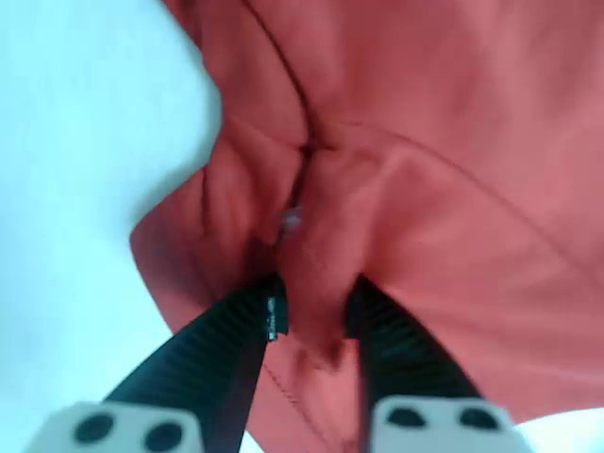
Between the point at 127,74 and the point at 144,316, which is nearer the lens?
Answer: the point at 127,74
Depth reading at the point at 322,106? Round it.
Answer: roughly 12 cm
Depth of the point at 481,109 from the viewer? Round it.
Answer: roughly 13 cm
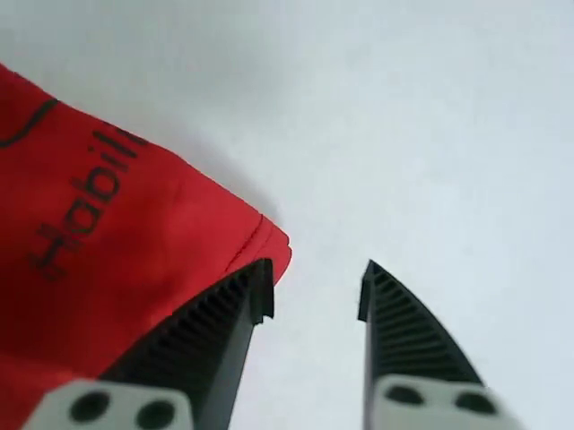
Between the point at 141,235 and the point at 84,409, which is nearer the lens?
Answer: the point at 84,409
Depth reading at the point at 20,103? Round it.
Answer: roughly 16 cm
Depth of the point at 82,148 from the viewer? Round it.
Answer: roughly 16 cm
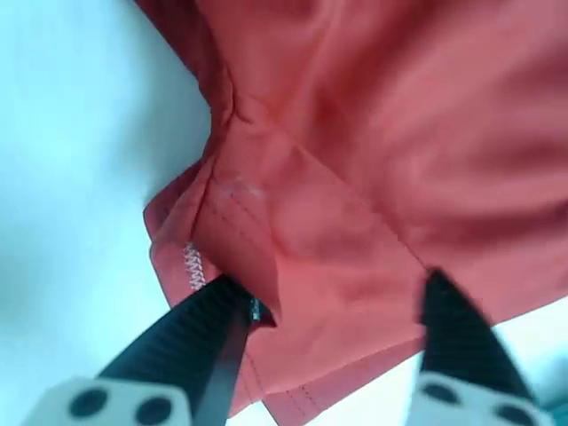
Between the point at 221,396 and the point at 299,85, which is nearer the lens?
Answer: the point at 221,396
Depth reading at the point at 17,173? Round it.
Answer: roughly 13 cm
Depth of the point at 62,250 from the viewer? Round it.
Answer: roughly 14 cm
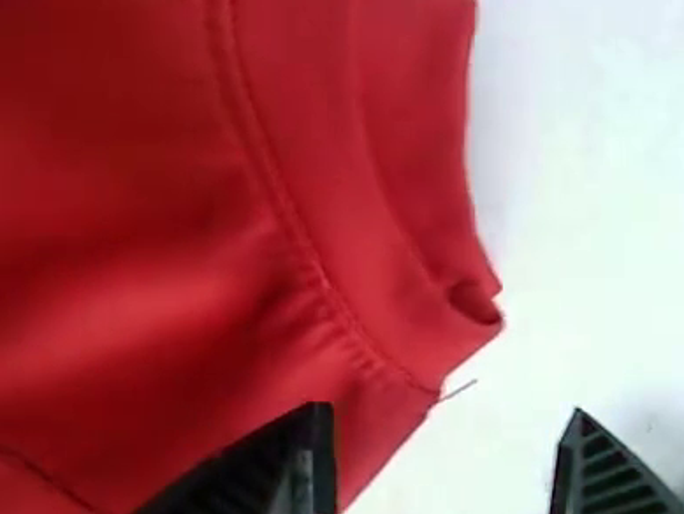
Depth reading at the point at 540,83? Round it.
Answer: roughly 14 cm
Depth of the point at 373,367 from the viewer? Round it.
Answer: roughly 16 cm
